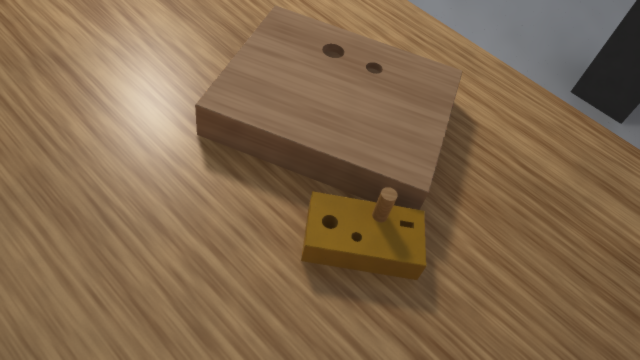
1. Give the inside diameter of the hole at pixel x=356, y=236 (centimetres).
0.7 cm
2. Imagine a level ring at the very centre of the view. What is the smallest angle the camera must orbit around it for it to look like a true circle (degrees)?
39 deg
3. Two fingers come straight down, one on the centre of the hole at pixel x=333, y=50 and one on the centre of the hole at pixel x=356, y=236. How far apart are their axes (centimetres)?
16.9 cm
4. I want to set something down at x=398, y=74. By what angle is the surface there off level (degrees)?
0 deg
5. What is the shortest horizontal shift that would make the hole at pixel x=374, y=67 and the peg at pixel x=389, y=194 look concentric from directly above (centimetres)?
13.5 cm
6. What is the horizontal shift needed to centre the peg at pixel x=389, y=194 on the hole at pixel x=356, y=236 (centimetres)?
2.4 cm
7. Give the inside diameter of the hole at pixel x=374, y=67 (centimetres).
1.4 cm
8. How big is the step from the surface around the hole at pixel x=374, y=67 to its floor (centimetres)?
0.6 cm
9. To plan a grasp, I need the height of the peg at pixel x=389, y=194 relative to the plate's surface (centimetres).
2.4 cm
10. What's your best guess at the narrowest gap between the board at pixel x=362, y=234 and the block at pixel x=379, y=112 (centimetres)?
0.6 cm
